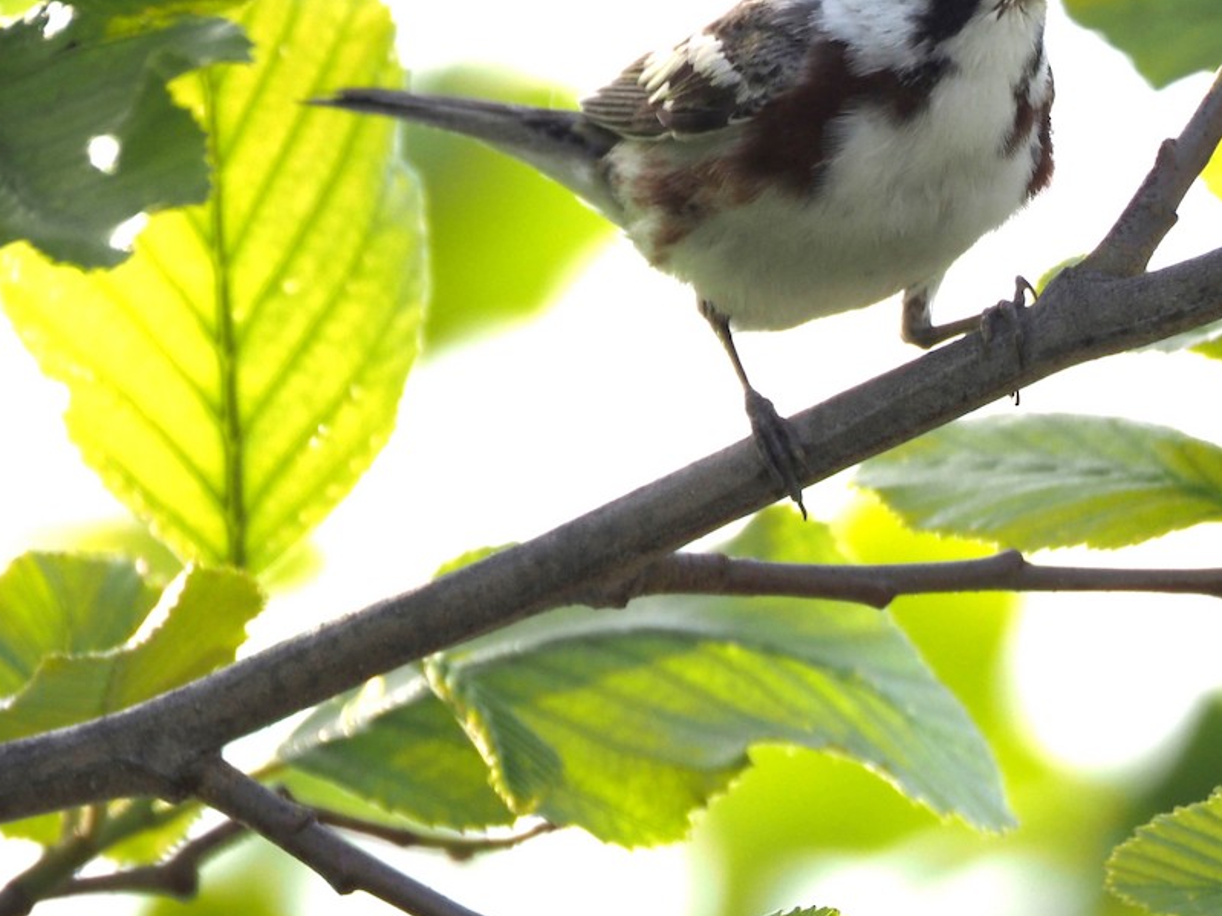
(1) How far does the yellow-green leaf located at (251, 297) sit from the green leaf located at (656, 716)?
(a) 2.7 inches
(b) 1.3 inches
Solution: (a)
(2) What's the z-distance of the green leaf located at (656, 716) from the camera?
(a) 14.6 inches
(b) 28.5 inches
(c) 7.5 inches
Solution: (a)
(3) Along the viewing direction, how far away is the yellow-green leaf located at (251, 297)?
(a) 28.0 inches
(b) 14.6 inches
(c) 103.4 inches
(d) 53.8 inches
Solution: (b)
